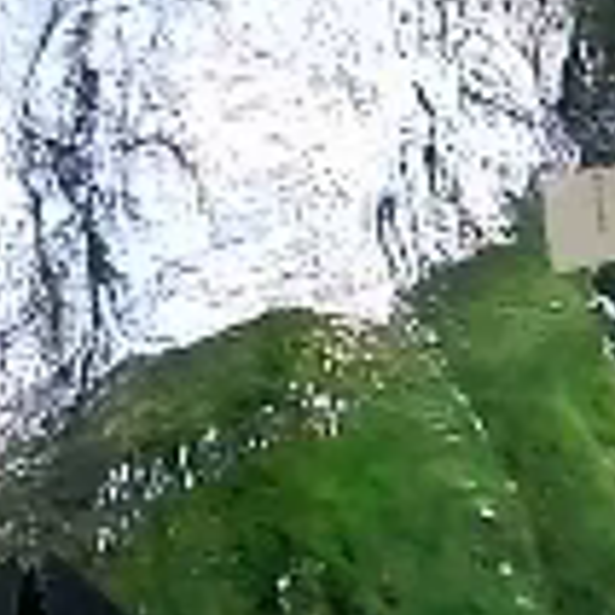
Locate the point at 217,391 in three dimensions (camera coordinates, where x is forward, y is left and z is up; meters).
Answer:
(0.420, 0.027, -0.025)

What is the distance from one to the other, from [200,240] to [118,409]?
0.186 feet

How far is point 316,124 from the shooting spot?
1.401 ft

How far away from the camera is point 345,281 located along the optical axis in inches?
16.73

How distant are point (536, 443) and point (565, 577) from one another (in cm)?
4.1

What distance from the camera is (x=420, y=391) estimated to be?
42.4cm

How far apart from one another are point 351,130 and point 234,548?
0.132m

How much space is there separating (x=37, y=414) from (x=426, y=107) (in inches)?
5.93

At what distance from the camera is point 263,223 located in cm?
42.4

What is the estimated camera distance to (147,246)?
42.1 centimetres

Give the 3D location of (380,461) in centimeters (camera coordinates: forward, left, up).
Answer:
(42.0, -2.2, -4.6)

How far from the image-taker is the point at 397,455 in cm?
42.1

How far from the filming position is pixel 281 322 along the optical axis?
1.386ft

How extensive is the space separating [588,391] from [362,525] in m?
0.080

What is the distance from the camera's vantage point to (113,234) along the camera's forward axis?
1.382ft

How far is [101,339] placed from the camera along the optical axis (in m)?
0.419

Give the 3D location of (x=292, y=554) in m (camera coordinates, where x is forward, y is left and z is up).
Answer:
(0.418, 0.004, -0.074)

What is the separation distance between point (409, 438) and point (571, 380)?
5.3cm
